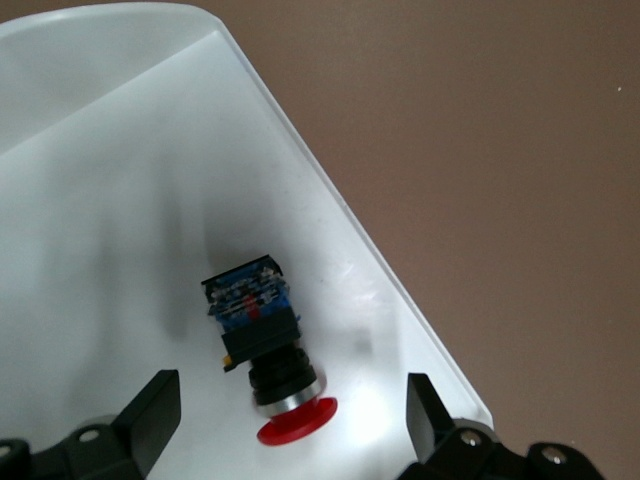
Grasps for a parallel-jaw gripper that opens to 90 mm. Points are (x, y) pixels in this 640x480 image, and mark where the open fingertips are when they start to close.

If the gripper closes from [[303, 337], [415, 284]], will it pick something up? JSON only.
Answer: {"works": false, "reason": "finger_hits_object"}

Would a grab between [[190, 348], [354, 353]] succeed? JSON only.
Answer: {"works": true}

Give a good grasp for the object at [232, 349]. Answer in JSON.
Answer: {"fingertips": [[210, 368], [326, 318]]}

